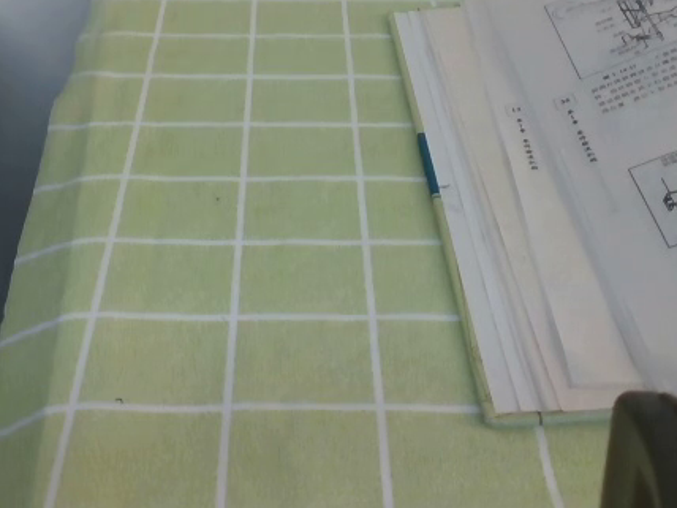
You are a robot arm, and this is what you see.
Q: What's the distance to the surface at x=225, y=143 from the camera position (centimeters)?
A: Approximately 44.3 cm
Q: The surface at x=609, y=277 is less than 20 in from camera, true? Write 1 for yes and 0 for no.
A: 1
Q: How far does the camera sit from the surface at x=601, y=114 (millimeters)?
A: Approximately 413 mm
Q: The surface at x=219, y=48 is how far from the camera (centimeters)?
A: Approximately 50.0 cm
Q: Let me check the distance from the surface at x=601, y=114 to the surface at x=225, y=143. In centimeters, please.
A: Approximately 16.9 cm
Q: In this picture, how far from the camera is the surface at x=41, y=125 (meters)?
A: Approximately 0.663 m
